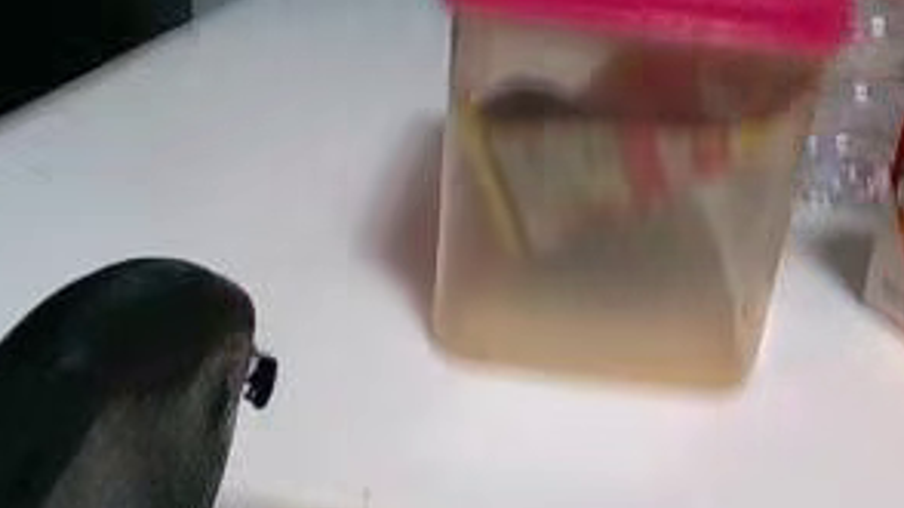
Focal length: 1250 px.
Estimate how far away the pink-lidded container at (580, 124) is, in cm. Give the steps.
True size ~ 5.3 cm
Edges: (451, 108), (802, 152)
Size in pixels = sqrt((802 - 451)**2 + (152 - 108)**2) = 354 px
Distance = focal length * true size / size in pixels = 1250 * 5.3 / 354 = 18.7 cm
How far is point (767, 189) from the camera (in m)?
0.190
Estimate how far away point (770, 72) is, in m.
0.178
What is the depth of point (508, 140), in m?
0.188
